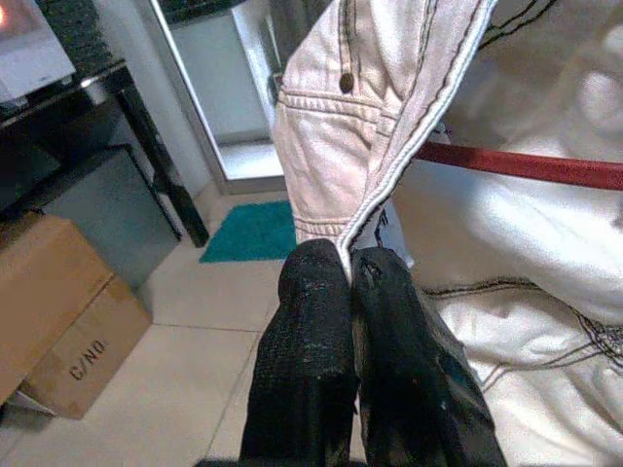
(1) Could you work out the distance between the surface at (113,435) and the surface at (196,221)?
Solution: 66.6 centimetres.
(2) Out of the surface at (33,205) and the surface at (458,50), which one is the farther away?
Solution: The surface at (33,205).
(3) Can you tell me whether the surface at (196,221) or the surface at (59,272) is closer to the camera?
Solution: The surface at (59,272).
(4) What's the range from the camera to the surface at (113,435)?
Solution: 88.3 centimetres.
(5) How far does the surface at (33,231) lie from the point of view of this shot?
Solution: 89.5 centimetres.
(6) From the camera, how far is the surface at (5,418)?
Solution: 96.3 centimetres.
